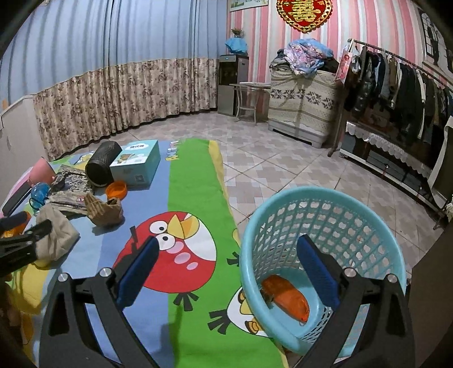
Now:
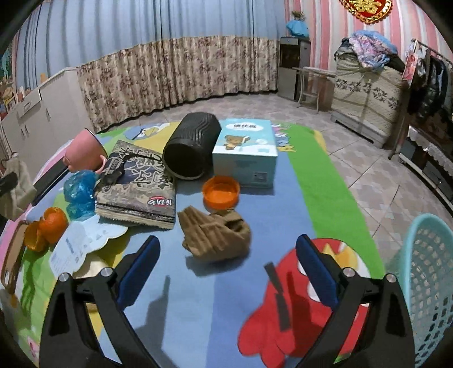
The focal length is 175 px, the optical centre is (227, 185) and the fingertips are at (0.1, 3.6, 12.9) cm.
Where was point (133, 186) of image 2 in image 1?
[69, 191]
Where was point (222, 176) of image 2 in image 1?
[118, 181]
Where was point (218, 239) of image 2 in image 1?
[100, 208]
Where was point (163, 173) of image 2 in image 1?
[86, 183]
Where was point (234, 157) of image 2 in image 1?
[121, 167]
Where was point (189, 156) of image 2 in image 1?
[98, 170]
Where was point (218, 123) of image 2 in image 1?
[119, 147]
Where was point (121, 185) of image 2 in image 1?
[62, 191]
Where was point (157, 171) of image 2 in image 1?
[83, 182]
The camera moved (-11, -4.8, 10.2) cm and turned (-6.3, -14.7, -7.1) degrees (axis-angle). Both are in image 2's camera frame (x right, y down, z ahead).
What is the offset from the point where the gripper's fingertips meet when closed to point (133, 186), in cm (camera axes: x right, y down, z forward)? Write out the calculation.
Same point in image 1: (69, 191)
Lens distortion: too large to triangulate
Depth by eye ≈ 17.4 cm
Right of the camera ≈ -10.4 cm
Down from the camera ≈ 0.1 cm
Offset = (right, down, depth) - fingertips = (-10.4, 0.1, 17.4) - (0.1, 3.6, 12.9) = (-10.5, -3.5, 4.5) cm
Between the fingers? no
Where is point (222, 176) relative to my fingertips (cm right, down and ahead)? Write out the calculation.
Same point in image 1: (118, 181)
Lens distortion: too large to triangulate
Depth by eye ≈ 19.9 cm
Right of the camera = (x - centre x) · depth / focal length = (222 - 227) · 19.9 / 175 = -0.6 cm
Down from the camera = (y - centre y) · depth / focal length = (176 - 185) · 19.9 / 175 = -1.0 cm
Offset = (right, down, depth) - fingertips = (-0.6, -1.0, 19.9) - (0.1, 3.6, 12.9) = (-0.7, -4.6, 7.0) cm
Between the fingers? no
